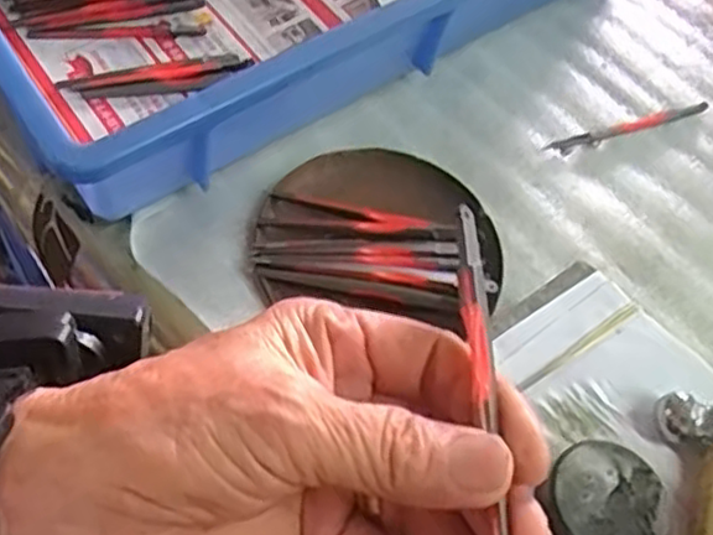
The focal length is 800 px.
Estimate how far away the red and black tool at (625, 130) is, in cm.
44.1
